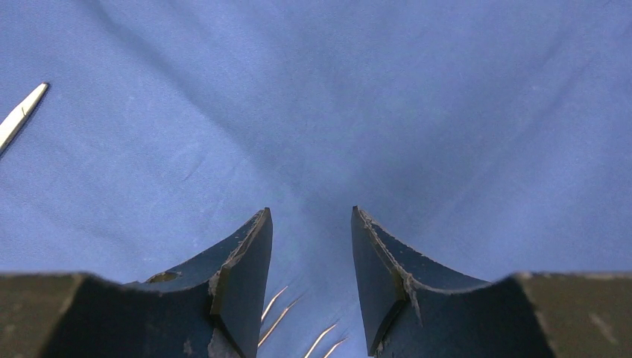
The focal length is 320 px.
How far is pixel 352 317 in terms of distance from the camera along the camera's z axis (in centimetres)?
21.4

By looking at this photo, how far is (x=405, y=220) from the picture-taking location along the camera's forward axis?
0.21 metres

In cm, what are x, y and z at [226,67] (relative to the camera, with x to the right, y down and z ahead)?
(-5.2, -6.6, 18.8)

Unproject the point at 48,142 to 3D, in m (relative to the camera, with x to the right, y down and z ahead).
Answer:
(-0.154, -0.022, 0.185)

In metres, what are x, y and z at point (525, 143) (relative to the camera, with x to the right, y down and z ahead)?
(0.137, -0.024, 0.208)

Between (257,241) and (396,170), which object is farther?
(396,170)

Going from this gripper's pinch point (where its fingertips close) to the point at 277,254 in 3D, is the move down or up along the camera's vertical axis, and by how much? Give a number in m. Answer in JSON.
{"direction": "down", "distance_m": 0.030}

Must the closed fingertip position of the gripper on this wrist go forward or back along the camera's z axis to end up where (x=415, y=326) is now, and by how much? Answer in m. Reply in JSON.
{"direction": "back", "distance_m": 0.094}

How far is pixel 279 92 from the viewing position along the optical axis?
19.2 cm

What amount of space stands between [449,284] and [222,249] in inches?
2.47

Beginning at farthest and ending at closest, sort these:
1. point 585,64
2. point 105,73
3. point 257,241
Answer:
point 585,64 > point 105,73 > point 257,241

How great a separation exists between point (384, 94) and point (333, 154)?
1.90 inches

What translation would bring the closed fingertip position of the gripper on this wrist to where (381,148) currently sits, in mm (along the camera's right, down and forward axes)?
(43, -36, 52)

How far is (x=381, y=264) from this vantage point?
0.08 meters

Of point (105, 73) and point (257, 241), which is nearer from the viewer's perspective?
point (257, 241)

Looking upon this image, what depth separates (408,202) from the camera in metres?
0.21

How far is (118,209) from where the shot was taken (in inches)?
7.59

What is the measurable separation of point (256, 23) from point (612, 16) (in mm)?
223

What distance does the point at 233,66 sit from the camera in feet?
0.62

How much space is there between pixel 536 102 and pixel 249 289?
0.699 feet

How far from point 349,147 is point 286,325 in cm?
12.3

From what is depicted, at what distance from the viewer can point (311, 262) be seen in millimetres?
206

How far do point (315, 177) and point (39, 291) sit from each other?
0.17m

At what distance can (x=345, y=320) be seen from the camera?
214 millimetres

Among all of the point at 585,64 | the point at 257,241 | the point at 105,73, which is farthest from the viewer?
the point at 585,64

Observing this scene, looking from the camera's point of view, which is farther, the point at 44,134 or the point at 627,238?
the point at 627,238

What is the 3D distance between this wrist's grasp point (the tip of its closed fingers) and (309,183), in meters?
0.05
